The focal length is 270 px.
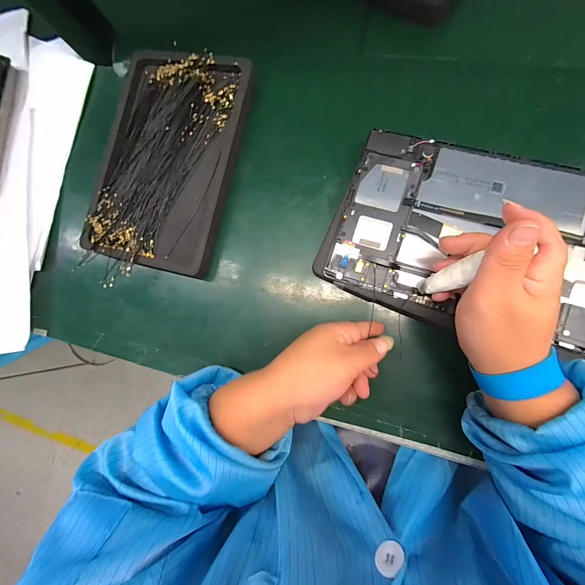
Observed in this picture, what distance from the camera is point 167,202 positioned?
31.0 centimetres

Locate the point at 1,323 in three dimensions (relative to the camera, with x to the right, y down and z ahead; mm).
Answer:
(-379, 40, 355)

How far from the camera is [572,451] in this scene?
16.5cm

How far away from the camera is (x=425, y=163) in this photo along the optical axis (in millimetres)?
252

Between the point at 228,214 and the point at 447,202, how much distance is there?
223mm

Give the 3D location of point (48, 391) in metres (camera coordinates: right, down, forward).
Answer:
(-0.948, 0.384, 1.059)

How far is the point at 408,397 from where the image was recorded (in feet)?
0.902

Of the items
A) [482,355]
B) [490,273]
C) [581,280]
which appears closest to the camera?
[490,273]

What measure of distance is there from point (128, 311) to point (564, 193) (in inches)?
17.93

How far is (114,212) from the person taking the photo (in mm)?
309

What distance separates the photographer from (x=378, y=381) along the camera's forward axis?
0.923ft

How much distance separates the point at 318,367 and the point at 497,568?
180mm

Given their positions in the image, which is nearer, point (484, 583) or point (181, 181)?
point (484, 583)

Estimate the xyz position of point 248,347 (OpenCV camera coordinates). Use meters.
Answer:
(-0.048, 0.059, 0.295)

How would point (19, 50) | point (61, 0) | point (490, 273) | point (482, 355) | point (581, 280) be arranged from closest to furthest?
point (490, 273) < point (482, 355) < point (581, 280) < point (61, 0) < point (19, 50)

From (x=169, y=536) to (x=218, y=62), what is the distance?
432 mm

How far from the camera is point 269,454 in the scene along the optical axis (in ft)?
0.740

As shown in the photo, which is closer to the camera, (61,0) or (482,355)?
(482,355)

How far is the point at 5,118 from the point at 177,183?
26.4 centimetres

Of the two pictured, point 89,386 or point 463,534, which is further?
point 89,386

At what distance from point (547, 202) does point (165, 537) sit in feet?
1.267

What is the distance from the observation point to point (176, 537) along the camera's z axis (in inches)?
6.87

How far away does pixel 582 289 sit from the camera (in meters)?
0.225
